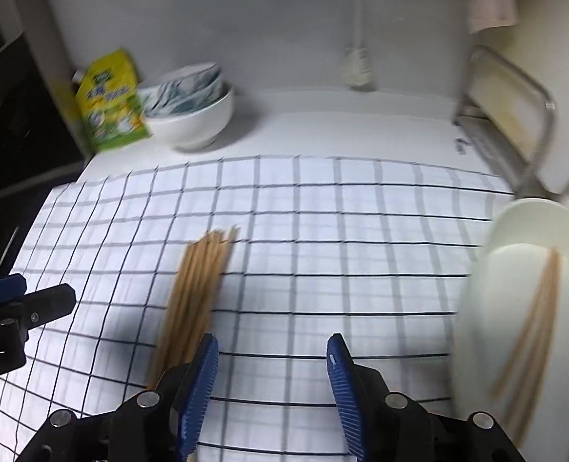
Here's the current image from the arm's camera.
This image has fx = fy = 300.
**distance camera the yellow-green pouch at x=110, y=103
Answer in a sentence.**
Seen from the camera, the yellow-green pouch at x=110, y=103 lies at a depth of 435 millimeters.

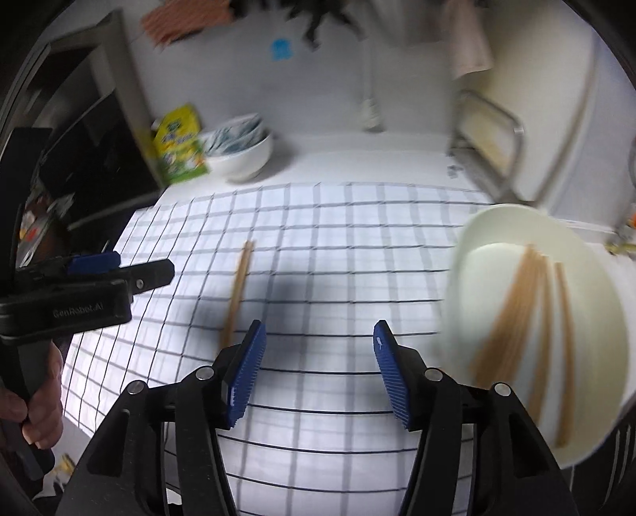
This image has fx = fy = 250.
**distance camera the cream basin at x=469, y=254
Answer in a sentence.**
Seen from the camera, the cream basin at x=469, y=254 lies at a depth of 251 millimeters.

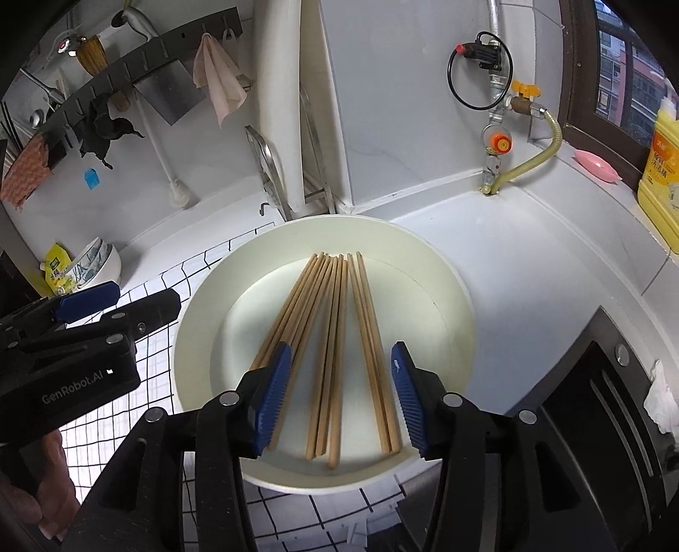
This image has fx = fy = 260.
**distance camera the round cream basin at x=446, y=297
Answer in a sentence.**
Seen from the camera, the round cream basin at x=446, y=297 lies at a depth of 252 millimeters.

